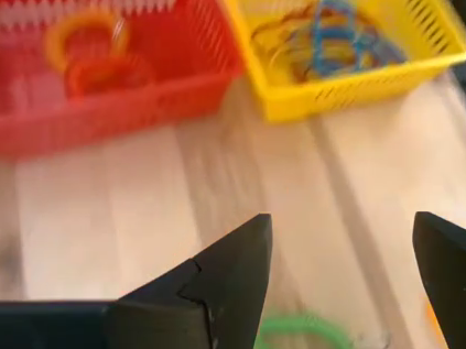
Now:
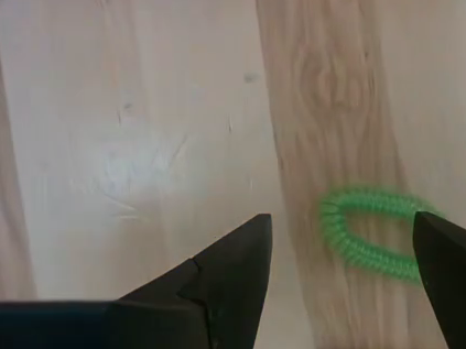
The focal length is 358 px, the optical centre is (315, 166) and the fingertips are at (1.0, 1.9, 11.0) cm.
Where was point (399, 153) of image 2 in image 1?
[297, 286]
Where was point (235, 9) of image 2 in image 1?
[180, 212]
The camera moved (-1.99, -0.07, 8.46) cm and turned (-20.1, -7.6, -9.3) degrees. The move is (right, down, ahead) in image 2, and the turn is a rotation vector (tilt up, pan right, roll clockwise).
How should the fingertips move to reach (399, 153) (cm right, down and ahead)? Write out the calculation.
Same point in image 1: (297, 286)
Lens distortion: small
With the camera's turn undone = (297, 286) rotated by (20.1, 7.6, 9.3) degrees = (336, 156)
Disparity in x = 336 − 399 = -63 px
Pixels from centre = 336 − 315 = 21 px
Depth = (focal length × move right − pixels from centre × move ahead) / disparity = (358 × (-1.99) − 21 × 8.46) / (-63) = (-712.42 − 177.66) / (-63) = -890.08 / (-63) = 14.1 cm
Right of the camera = (x − centre x) × depth / focal length = (399 − 315) × 14.1 / 358 = 3.3 cm
Down from the camera = (y − centre y) × depth / focal length = (153 − 166) × 14.1 / 358 = -0.5 cm
From the fingertips = (right, down, depth) − fingertips = (3.3, -0.5, 14.1) − (1.0, 1.9, 11.0) = (2.3, -2.4, 3.1) cm
Would the fingertips close on that exact spot? no
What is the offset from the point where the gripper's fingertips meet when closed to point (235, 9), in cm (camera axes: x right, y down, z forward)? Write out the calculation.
Same point in image 1: (180, 212)
Lens distortion: small
With the camera's turn undone = (180, 212) rotated by (20.1, 7.6, 9.3) degrees = (234, 67)
Disparity in y = 67 − 9 = 58 px
Pixels from centre = 67 − 166 = -99 px
Depth = (focal length × move down − pixels from centre × move ahead) / disparity = (358 × (-0.07) − (-99) × 8.46) / 58 = (-25.06 − (-837.54)) / 58 = 812.48 / 58 = 14.0 cm
Right of the camera = (x − centre x) × depth / focal length = (235 − 315) × 14.0 / 358 = -3.1 cm
Down from the camera = (y − centre y) × depth / focal length = (9 − 166) × 14.0 / 358 = -6.1 cm
From the fingertips = (right, down, depth) − fingertips = (-3.1, -6.1, 14.0) − (1.0, 1.9, 11.0) = (-4.1, -8.0, 3.0) cm
Would the fingertips close on that exact spot? no
